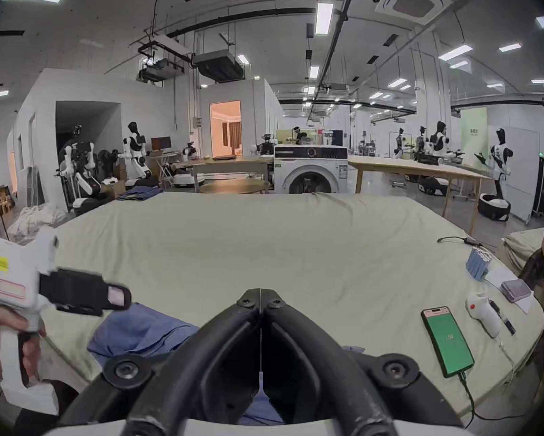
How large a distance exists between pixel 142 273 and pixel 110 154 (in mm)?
4659

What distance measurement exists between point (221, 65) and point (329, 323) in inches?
236.27

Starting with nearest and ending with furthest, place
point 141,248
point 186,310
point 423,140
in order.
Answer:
point 186,310 → point 141,248 → point 423,140

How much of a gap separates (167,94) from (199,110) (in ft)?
4.10

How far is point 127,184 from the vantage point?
312.4cm

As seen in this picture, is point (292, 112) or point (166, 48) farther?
point (292, 112)

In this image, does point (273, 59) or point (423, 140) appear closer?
point (423, 140)

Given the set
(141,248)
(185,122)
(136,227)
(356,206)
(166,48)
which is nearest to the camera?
(141,248)

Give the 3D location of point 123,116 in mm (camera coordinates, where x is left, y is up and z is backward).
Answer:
(3764, 2545, -3472)

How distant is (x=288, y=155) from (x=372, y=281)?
3.943 ft

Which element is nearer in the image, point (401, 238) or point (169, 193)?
point (401, 238)

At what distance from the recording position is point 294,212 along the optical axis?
32.99 inches

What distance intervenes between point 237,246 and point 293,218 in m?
0.29

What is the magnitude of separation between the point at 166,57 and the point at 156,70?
1.966ft

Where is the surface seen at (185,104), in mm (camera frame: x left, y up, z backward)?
(2718, 3567, -5035)

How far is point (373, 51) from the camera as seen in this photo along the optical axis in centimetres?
524.9

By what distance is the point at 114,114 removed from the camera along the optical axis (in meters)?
3.38

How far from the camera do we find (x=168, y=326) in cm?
27.7

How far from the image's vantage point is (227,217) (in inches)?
30.93

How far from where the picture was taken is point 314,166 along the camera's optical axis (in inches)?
56.18

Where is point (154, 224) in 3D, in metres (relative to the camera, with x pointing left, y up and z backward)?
(0.484, -0.033, -0.705)

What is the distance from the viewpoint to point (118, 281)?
1.219ft

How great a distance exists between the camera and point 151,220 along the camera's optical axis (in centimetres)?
74.0
